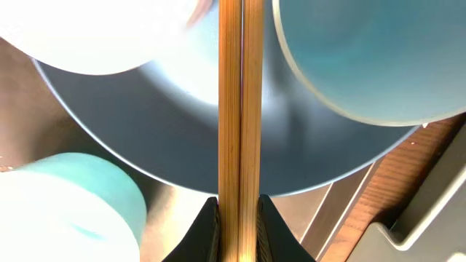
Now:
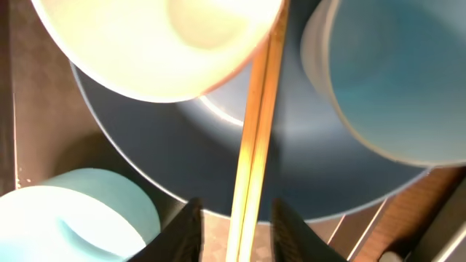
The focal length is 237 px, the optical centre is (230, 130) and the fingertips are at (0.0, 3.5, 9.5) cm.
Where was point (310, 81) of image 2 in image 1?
[283, 53]
